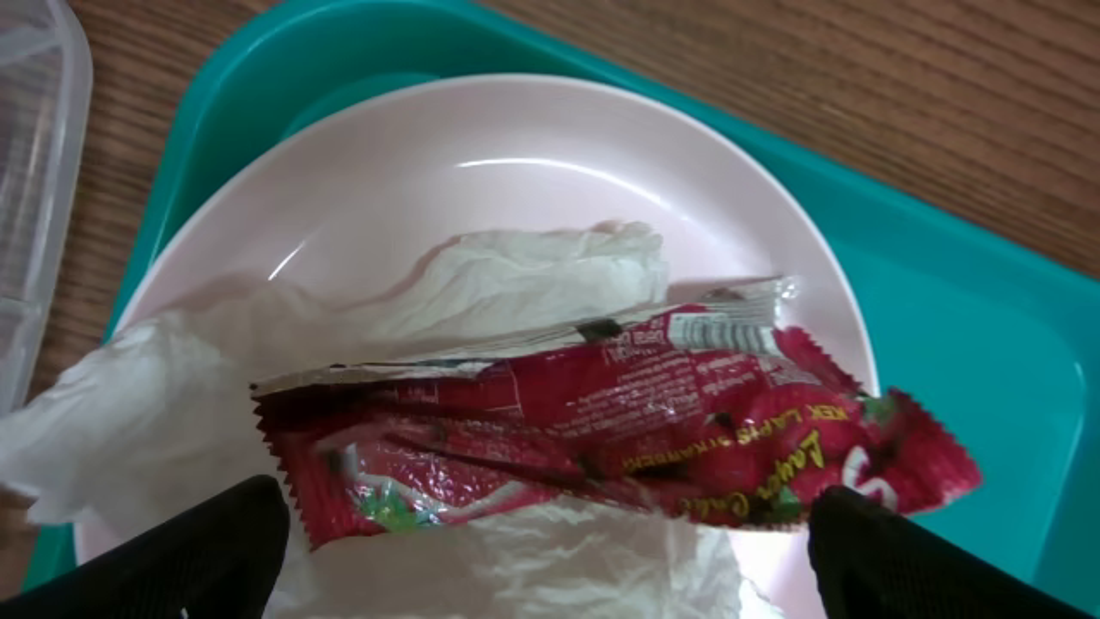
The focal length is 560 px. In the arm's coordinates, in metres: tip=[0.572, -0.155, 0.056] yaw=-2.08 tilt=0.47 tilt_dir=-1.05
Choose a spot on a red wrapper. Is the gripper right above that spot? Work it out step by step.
Red wrapper: pixel (681, 411)
Where the gripper would land: (527, 478)
Offset right in the picture: about 0.033 m
Offset up in the picture: about 0.012 m
Picture right, in the arm's axes = (cos(yaw), sin(yaw)) = (cos(-2.08), sin(-2.08)) = (-0.487, -0.873)
Picture up, in the arm's axes = (-sin(yaw), cos(yaw)) = (0.873, -0.487)
Move = offset right * picture right + offset up * picture up = 0.033 * (-0.487, -0.873) + 0.012 * (0.873, -0.487) = (-0.006, -0.035) m
Goal = tip + move = (0.572, -0.155) + (-0.006, -0.035) = (0.566, -0.190) m
Length of the move = sqrt((-0.006)^2 + (-0.035)^2) = 0.036 m
Lined up (within 0.02 m)? 0.036 >= 0.02, so no
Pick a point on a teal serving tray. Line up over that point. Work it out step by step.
Teal serving tray: pixel (980, 312)
Where the gripper would land: (527, 478)
Offset right in the picture: about 0.161 m
Offset up in the picture: about 0.030 m
Picture right, in the arm's axes = (cos(yaw), sin(yaw)) = (cos(-2.08), sin(-2.08)) = (-0.487, -0.873)
Picture up, in the arm's axes = (-sin(yaw), cos(yaw)) = (0.873, -0.487)
Move = offset right * picture right + offset up * picture up = 0.161 * (-0.487, -0.873) + 0.030 * (0.873, -0.487) = (-0.052, -0.155) m
Goal = tip + move = (0.572, -0.155) + (-0.052, -0.155) = (0.520, -0.310) m
Length of the move = sqrt((-0.052)^2 + (-0.155)^2) = 0.163 m
Lined up already (within 0.02 m)? 0.163 >= 0.02, so no
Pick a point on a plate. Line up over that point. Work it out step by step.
Plate: pixel (464, 155)
Where the gripper would land: (527, 478)
Offset right in the picture: about -0.009 m
Offset up in the picture: about 0.068 m
Picture right, in the arm's axes = (cos(yaw), sin(yaw)) = (cos(-2.08), sin(-2.08)) = (-0.487, -0.873)
Picture up, in the arm's axes = (-sin(yaw), cos(yaw)) = (0.873, -0.487)
Move = offset right * picture right + offset up * picture up = -0.009 * (-0.487, -0.873) + 0.068 * (0.873, -0.487) = (0.064, -0.025) m
Goal = tip + move = (0.572, -0.155) + (0.064, -0.025) = (0.636, -0.180) m
Length of the move = sqrt(0.064^2 + (-0.025)^2) = 0.069 m
Lined up already (within 0.02 m)? 0.069 >= 0.02, so no
